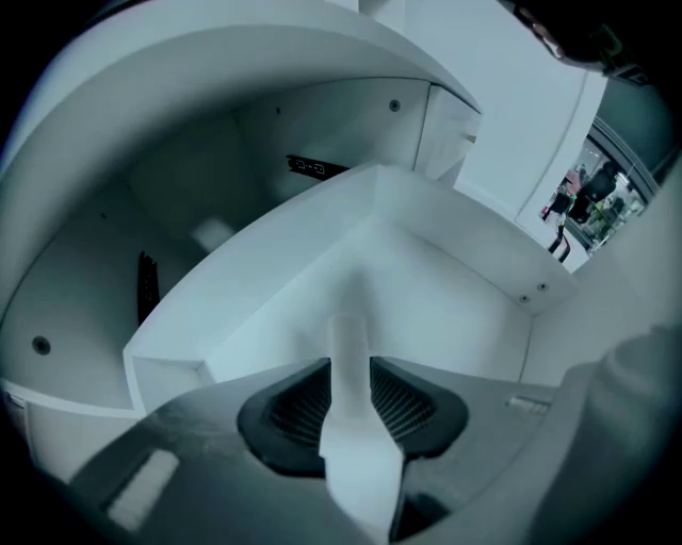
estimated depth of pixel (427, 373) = 75 mm
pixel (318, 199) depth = 212 mm
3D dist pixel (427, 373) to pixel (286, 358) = 171 mm
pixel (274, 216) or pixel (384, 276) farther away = pixel (384, 276)
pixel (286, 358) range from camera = 185 mm
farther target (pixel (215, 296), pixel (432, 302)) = pixel (432, 302)
